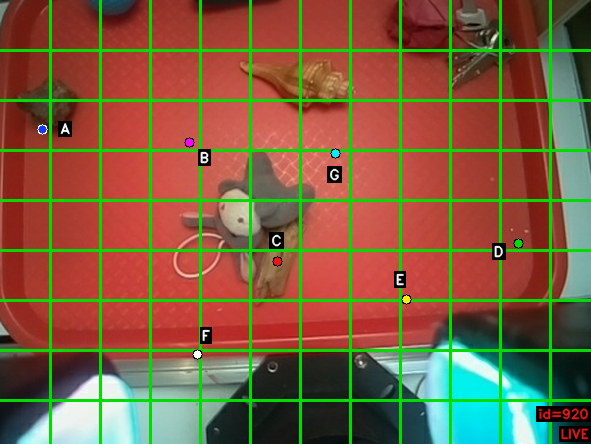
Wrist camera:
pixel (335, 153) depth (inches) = 13
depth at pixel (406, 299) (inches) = 12
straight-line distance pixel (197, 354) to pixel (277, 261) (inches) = 3
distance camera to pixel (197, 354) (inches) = 11
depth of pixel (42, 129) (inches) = 12
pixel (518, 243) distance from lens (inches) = 13
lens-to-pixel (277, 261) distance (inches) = 12
